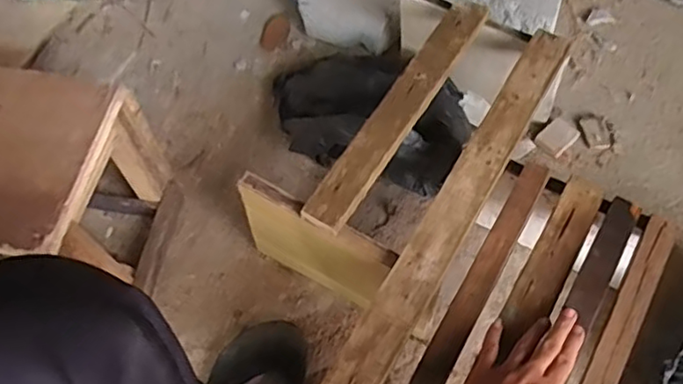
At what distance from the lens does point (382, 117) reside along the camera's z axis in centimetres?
74.2

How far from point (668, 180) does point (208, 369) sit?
0.680 m

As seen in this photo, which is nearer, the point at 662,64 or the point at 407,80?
the point at 407,80

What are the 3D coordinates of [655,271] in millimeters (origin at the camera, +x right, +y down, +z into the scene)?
(331, 83, 627)

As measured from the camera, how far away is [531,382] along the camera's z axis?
0.529m

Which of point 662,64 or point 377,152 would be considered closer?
point 377,152

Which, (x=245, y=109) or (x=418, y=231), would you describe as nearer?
(x=418, y=231)

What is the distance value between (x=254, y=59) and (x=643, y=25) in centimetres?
64.5

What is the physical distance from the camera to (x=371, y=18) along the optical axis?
3.252 feet

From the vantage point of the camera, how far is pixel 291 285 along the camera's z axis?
32.62 inches

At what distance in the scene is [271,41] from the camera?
41.72 inches

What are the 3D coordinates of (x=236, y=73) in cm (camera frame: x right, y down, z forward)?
(-16.5, -18.9, 103.2)

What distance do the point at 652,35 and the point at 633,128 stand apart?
0.648ft

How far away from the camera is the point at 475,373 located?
564 millimetres

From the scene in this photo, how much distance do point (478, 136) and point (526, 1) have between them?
367 mm

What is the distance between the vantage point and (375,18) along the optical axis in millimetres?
987

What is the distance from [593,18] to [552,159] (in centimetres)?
29.5

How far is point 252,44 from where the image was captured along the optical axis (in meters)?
1.059

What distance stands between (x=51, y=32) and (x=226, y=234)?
0.505m

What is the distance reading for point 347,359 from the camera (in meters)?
0.605

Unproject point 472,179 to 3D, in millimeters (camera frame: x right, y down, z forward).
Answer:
(149, -14, 694)

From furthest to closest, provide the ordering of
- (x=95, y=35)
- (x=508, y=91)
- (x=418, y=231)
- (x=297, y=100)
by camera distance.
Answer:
1. (x=95, y=35)
2. (x=297, y=100)
3. (x=508, y=91)
4. (x=418, y=231)

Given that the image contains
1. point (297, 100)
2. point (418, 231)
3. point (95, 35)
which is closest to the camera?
point (418, 231)
